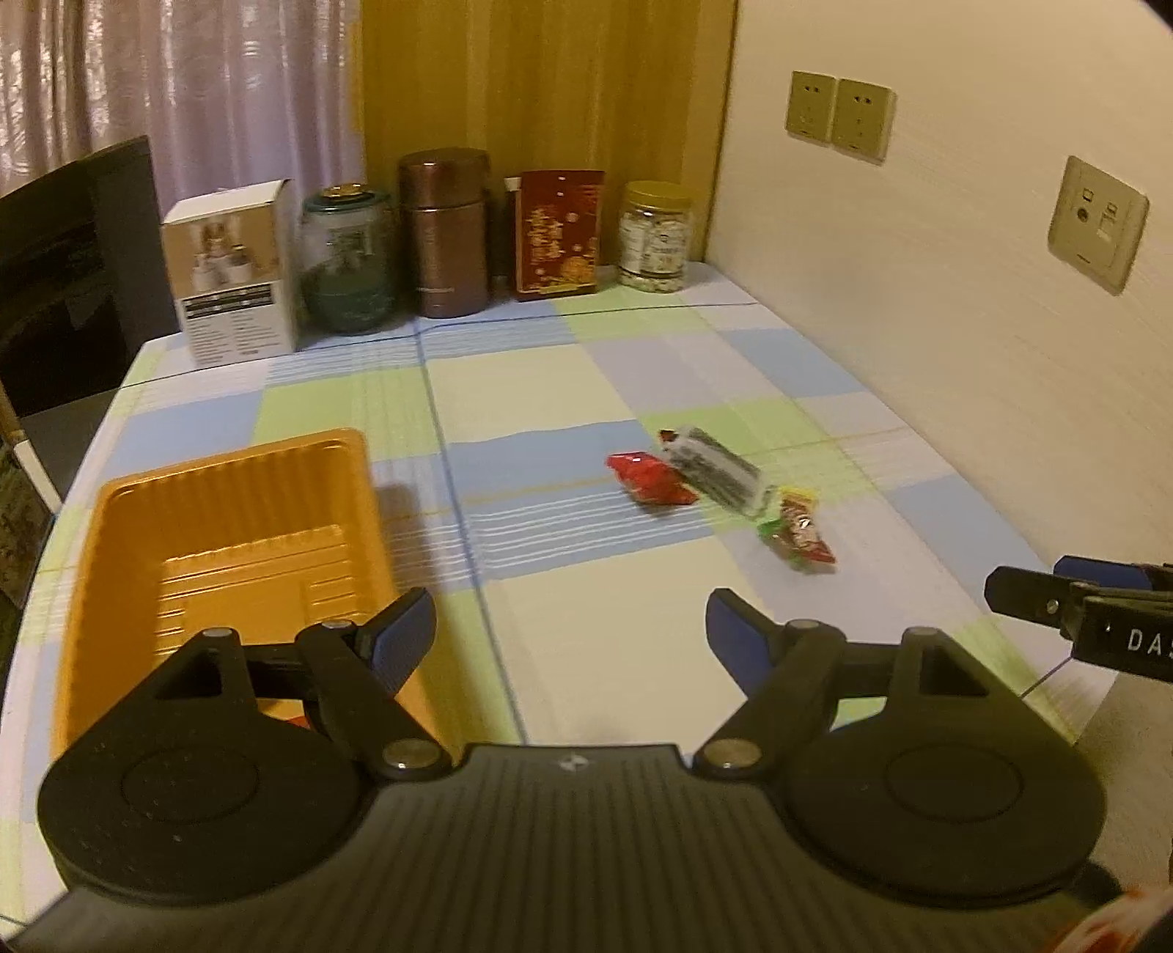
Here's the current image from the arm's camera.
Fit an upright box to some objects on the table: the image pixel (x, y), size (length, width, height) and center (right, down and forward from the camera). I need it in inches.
1. red wrapped candy: [795, 534], [3.2, 2.1, 1.3], [6.0, 1.4, 14.9] in
2. red wrapped candy: [646, 478], [2.7, 1.0, 1.6], [1.9, 0.3, 15.5] in

